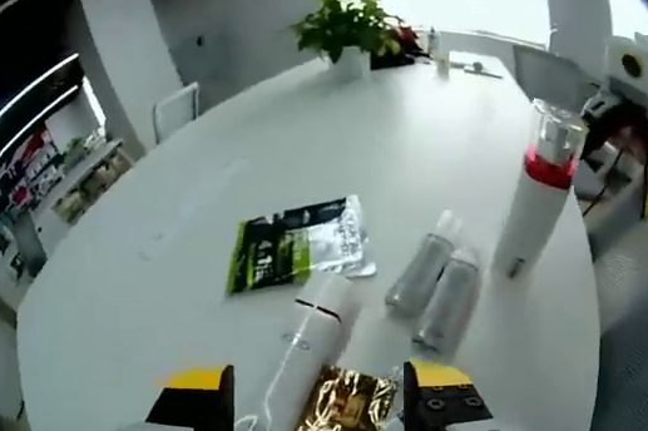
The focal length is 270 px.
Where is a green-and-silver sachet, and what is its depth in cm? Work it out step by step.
Pixel: (302, 243)
Edge pixels: (231, 261), (363, 231)
Span in the image = sqrt((363 - 231)^2 + (261 - 231)^2) = 135 px
Physical span ≈ 15.6 cm
Depth = focal length * physical span / span in the image = 270 * 15.6 / 135 = 31.2 cm
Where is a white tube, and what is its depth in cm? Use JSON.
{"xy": [302, 358], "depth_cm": 18.8}
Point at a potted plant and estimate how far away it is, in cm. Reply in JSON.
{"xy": [347, 34], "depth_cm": 61.8}
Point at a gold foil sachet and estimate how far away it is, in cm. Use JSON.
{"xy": [352, 406], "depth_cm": 17.2}
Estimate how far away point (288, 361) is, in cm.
18.7
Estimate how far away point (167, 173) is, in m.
0.572
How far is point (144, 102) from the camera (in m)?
1.735
